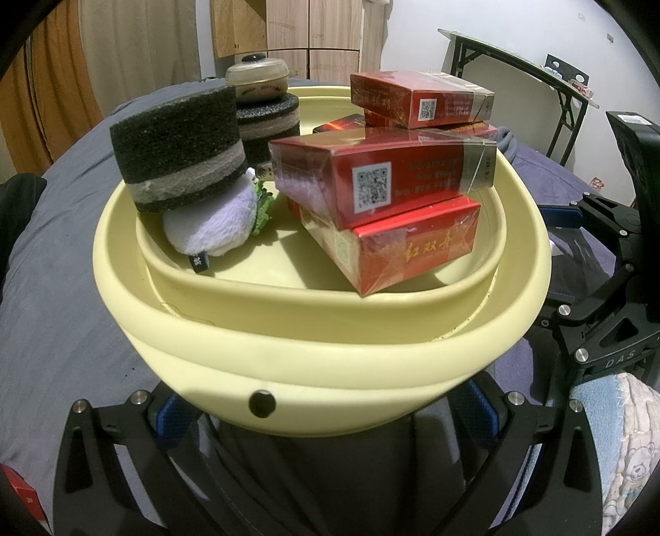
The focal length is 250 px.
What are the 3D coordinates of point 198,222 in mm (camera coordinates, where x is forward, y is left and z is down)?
(113, 61, -24)

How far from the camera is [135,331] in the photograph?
6.6cm

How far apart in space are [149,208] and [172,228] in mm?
17

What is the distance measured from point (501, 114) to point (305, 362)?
7.340 ft

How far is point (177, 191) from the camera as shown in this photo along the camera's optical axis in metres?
0.100

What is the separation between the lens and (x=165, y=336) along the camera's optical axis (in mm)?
65

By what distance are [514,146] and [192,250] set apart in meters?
0.375

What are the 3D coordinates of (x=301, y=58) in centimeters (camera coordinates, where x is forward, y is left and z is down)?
(124.4, 13.8, -144.3)

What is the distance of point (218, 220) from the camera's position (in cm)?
11.5

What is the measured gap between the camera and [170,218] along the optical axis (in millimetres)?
112

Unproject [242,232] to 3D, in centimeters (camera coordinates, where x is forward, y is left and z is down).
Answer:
(12.4, 4.1, -2.0)

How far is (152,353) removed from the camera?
6.5 cm

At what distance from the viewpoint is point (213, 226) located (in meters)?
0.114

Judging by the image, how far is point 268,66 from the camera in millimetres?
121

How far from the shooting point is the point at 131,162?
8.4cm
